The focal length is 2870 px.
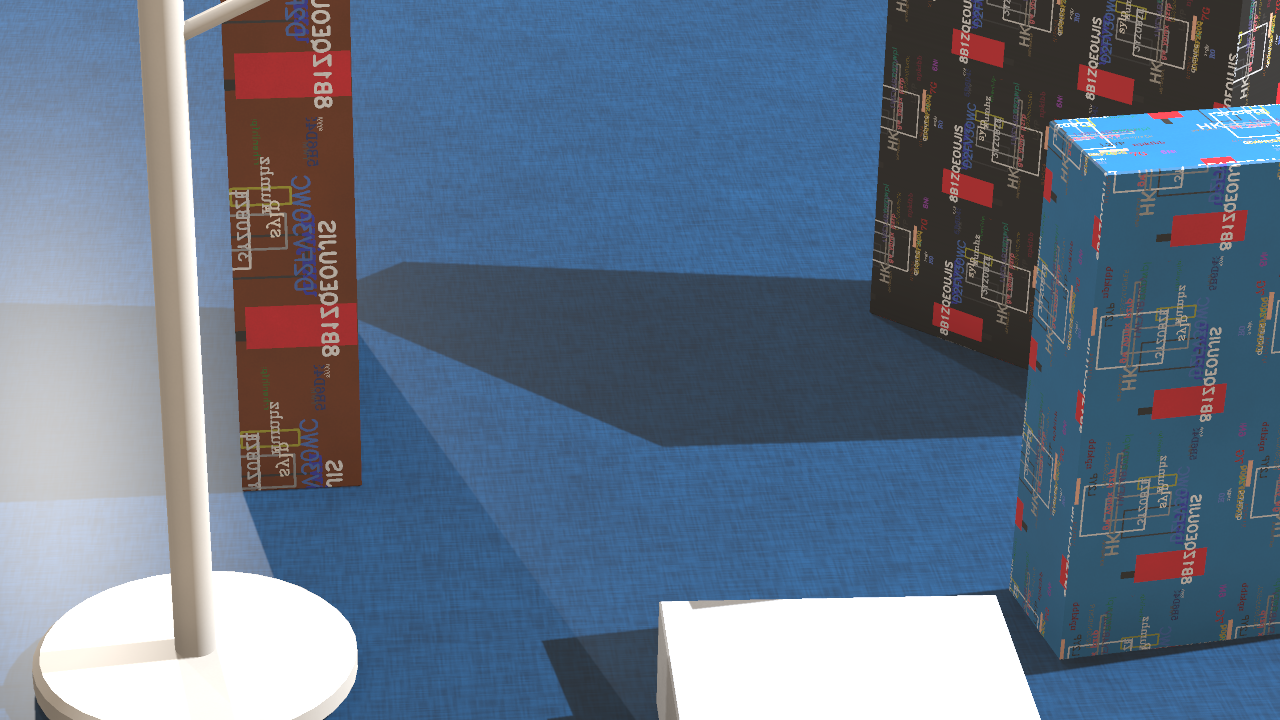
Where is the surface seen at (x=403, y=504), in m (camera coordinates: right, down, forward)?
(-0.107, 0.065, 1.294)

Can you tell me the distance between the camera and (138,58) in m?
1.822

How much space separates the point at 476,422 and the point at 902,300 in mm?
245

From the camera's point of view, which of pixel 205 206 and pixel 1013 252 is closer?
pixel 1013 252

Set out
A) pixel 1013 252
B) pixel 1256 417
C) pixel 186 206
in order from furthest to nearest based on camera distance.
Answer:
pixel 1013 252
pixel 1256 417
pixel 186 206

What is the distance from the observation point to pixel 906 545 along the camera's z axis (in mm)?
1269

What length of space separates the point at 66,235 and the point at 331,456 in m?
0.334

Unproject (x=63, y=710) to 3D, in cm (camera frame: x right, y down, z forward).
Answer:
(-22.4, 13.6, 111.3)

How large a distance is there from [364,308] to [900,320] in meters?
0.277

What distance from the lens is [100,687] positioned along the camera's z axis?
1.124 m

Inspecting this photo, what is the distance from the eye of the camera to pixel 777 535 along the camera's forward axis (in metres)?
1.275

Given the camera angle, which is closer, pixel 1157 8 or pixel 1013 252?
pixel 1157 8

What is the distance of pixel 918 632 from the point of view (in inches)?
43.65

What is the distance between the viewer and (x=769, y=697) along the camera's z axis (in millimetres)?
1064

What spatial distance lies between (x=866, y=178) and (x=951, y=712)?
649mm

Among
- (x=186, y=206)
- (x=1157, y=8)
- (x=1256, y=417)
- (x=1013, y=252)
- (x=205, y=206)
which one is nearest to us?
(x=186, y=206)

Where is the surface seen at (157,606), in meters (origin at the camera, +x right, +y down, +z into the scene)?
(-0.199, 0.101, 1.181)

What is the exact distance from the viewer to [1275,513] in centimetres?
117.8

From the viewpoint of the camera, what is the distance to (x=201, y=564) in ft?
3.705

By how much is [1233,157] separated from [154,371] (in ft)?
1.854

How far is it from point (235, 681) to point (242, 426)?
0.608ft

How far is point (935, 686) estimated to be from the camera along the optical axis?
3.522ft
